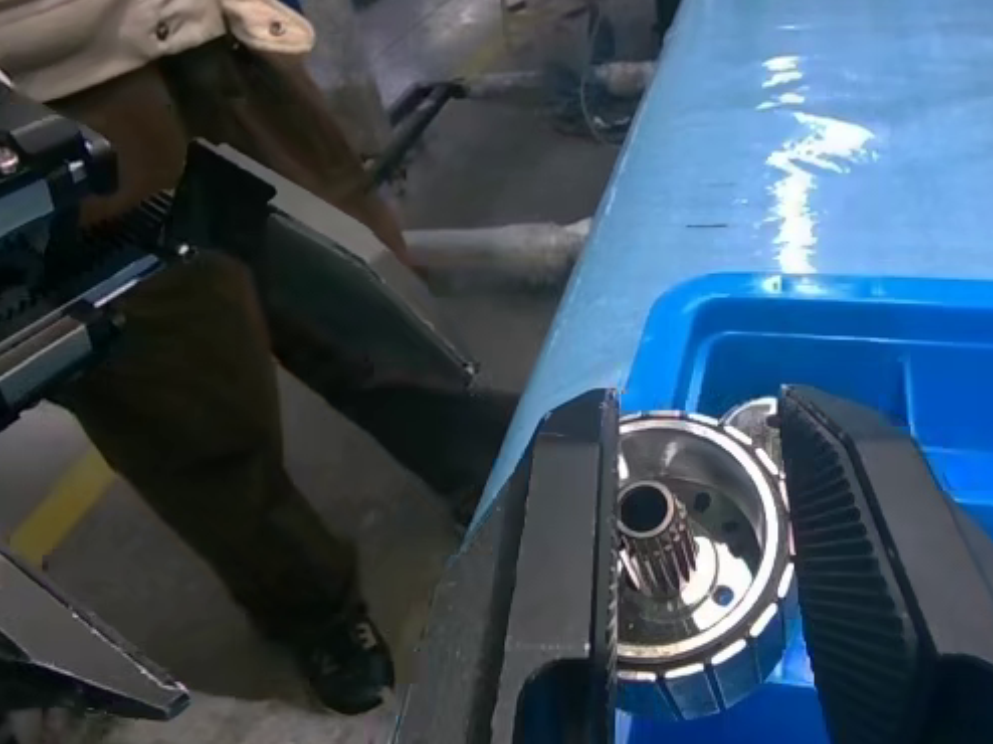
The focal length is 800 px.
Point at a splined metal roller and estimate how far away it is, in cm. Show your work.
Location: (692, 590)
Edge pixels: (705, 417), (705, 714)
Size in the image = 714 - 417 = 297 px
Physical size ~ 4.2 cm
Distance = focal length * physical size / size in the image = 800 * 4.2 / 297 = 11.3 cm
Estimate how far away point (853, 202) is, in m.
0.368
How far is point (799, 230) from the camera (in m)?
0.355
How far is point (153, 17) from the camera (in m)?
0.556
